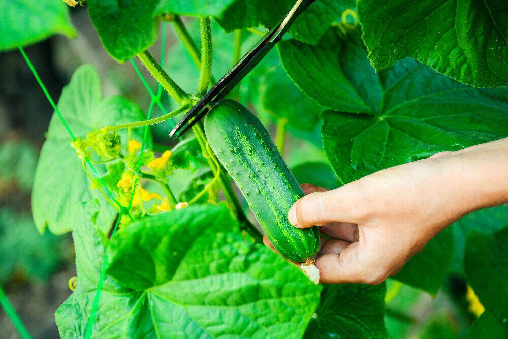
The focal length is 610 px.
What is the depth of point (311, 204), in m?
0.39
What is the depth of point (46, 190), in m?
0.55
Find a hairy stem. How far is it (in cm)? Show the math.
Pixel: (150, 121)
Edges: (108, 130), (188, 108)
Span in pixels = √((188 - 108)² + (130 - 108)²) = 83 px
Real span ≈ 5.6 cm
Depth = focal length × real span / span in pixels = 610 × 5.6 / 83 = 41.2 cm
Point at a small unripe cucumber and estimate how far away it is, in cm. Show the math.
Pixel: (259, 177)
Edges: (218, 102), (305, 259)
Span in pixels = √((305 - 218)² + (259 - 102)²) = 179 px
Real span ≈ 12.1 cm
Depth = focal length × real span / span in pixels = 610 × 12.1 / 179 = 41.2 cm
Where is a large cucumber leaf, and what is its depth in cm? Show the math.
Pixel: (64, 158)
Edges: (41, 231), (97, 74)
Span in pixels = √((97 - 41)² + (231 - 74)²) = 167 px
Real span ≈ 15.3 cm
Depth = focal length × real span / span in pixels = 610 × 15.3 / 167 = 55.9 cm
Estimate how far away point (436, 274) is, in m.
0.56
